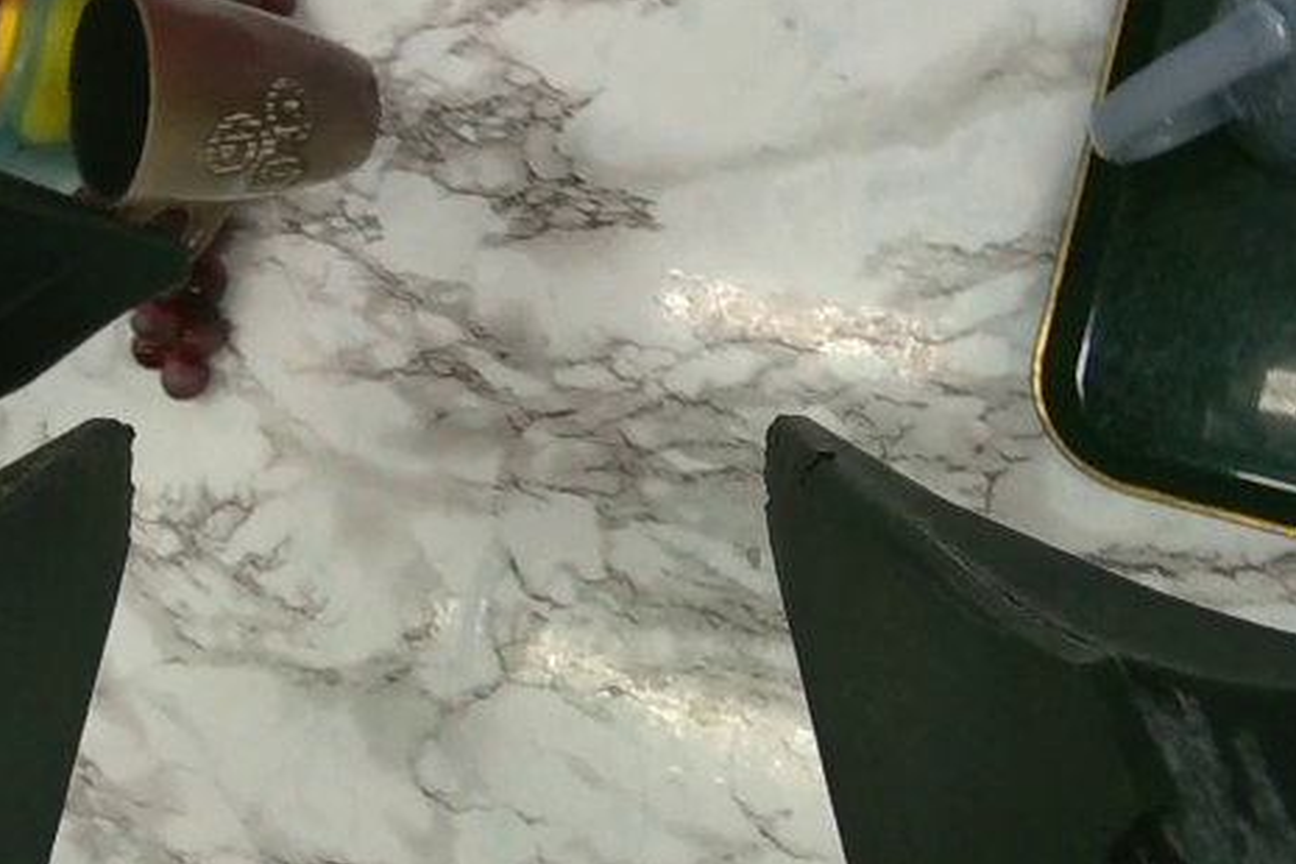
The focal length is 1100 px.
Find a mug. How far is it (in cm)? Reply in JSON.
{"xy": [216, 129], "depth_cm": 31.3}
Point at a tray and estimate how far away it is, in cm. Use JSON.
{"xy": [1180, 383], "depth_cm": 30.1}
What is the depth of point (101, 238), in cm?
33.4
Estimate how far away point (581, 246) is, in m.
0.41
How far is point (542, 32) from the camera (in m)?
0.42
